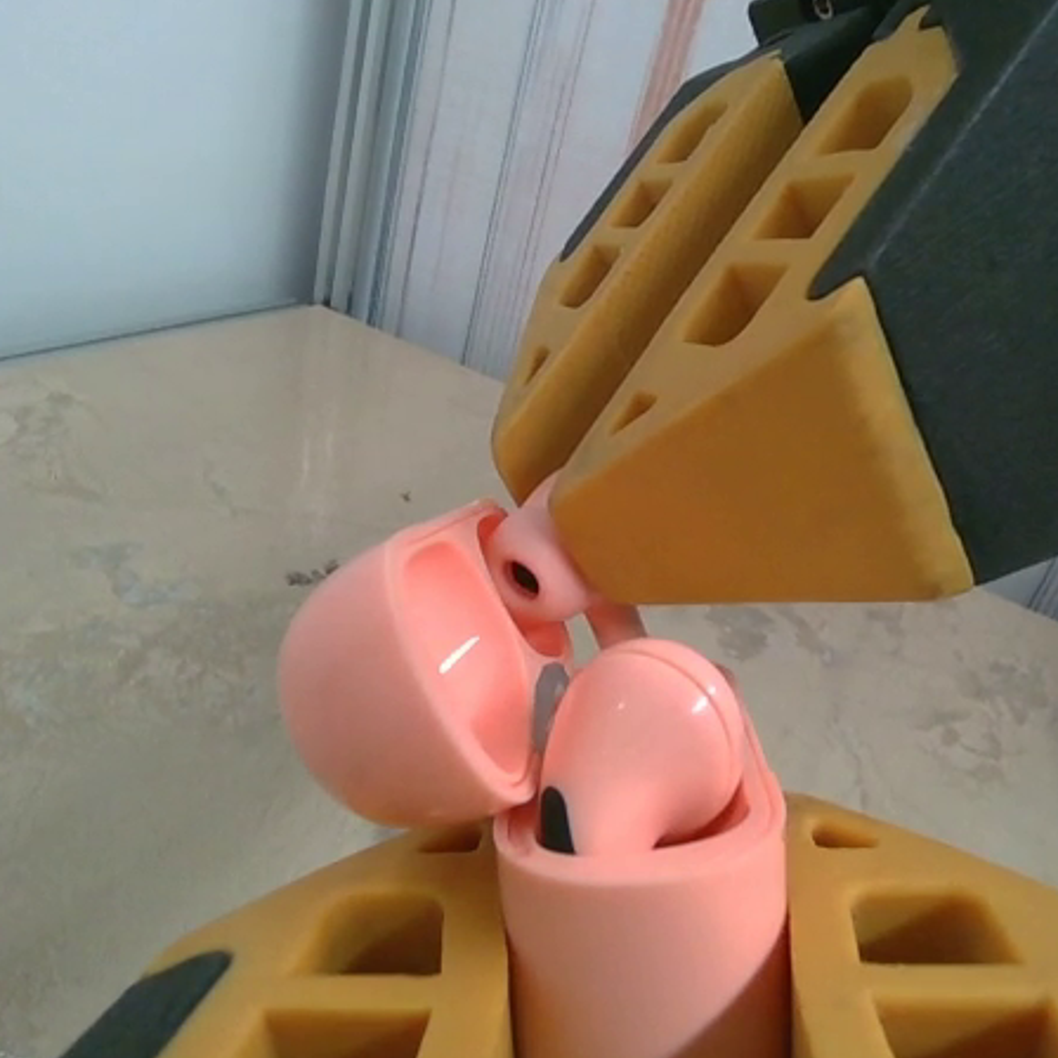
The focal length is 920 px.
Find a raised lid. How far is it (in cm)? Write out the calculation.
Pixel: (402, 674)
Opposite edges: (360, 552), (485, 817)
Span in the image = √((485 - 360)² + (817 - 552)²) = 293 px
Physical span ≈ 2.0 cm
Depth = focal length · physical span / span in the image = 920 · 2.0 / 293 = 6.3 cm
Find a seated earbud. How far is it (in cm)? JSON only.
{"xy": [638, 745], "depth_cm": 6.5}
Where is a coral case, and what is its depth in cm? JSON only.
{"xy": [638, 934], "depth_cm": 5.8}
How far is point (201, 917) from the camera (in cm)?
28.3
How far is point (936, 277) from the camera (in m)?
0.080
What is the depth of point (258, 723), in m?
0.360
